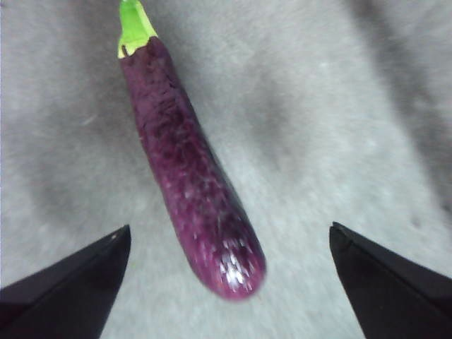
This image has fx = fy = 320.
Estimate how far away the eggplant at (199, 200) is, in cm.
17.5
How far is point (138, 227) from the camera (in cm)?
19.9
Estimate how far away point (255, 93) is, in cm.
21.3
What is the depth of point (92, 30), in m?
0.201
